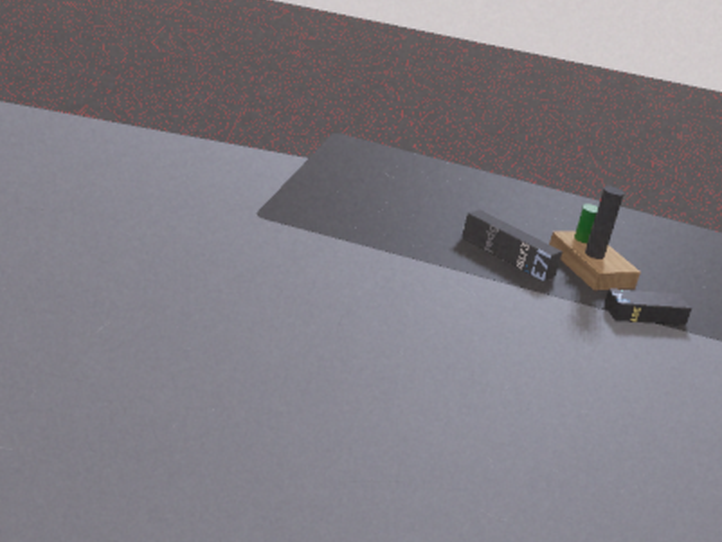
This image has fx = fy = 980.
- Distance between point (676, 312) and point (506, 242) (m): 0.16
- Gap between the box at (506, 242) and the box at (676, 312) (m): 0.06
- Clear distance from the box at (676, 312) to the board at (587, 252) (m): 0.03
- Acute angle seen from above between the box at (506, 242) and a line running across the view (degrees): 44
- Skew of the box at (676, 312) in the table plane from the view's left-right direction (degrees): 10
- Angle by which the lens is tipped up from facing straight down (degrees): 63
